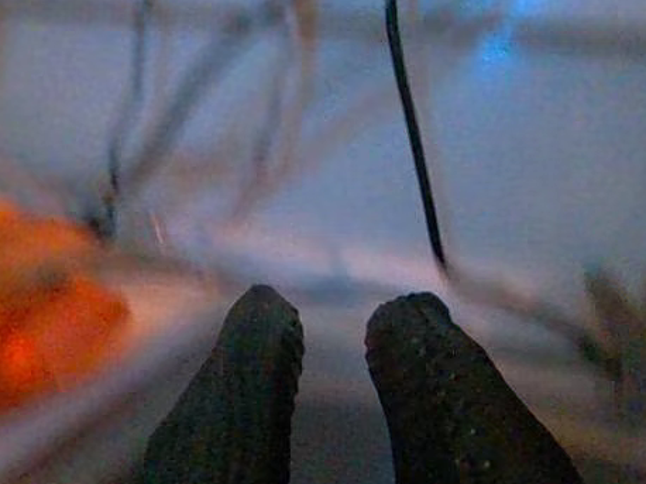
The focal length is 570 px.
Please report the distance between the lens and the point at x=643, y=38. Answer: Maybe 12.2 inches.
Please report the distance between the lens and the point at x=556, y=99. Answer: Maybe 13.0 inches.
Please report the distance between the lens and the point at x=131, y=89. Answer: Maybe 16.5 inches.
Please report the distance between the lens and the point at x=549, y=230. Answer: Maybe 13.6 inches.
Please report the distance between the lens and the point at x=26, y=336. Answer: Maybe 10.7 inches.
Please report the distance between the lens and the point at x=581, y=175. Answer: Maybe 13.1 inches.
